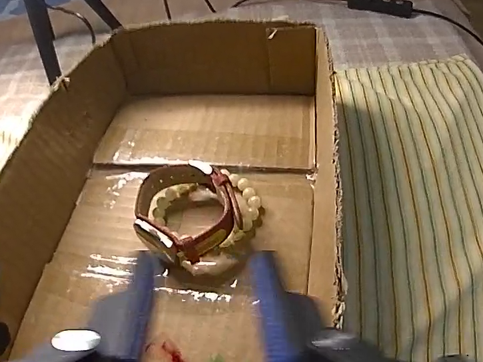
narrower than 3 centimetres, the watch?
No
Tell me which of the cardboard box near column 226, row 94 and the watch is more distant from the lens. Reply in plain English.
Between the cardboard box near column 226, row 94 and the watch, the one lying at greater depth is the cardboard box.
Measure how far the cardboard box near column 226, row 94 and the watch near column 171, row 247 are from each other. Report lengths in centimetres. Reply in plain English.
The distance separating the cardboard box near column 226, row 94 and the watch near column 171, row 247 is roughly 14.9 centimetres.
